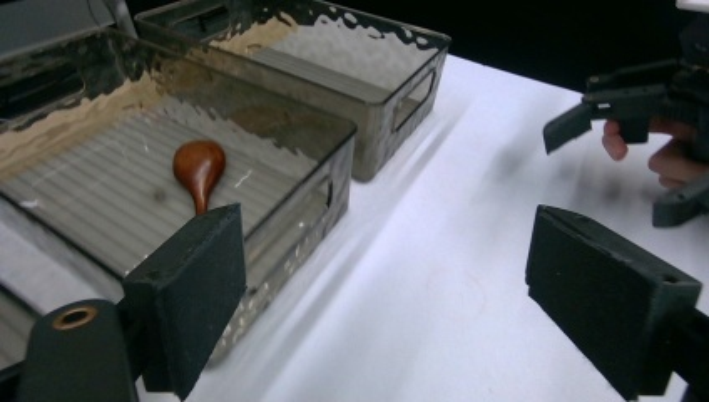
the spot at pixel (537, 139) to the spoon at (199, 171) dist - 323 mm
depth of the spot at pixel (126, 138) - 326 mm
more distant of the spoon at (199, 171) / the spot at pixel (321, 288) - the spoon at (199, 171)
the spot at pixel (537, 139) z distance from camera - 370 mm
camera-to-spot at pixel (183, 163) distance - 287 mm
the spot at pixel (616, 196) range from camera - 321 mm
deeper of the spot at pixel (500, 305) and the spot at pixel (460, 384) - the spot at pixel (500, 305)
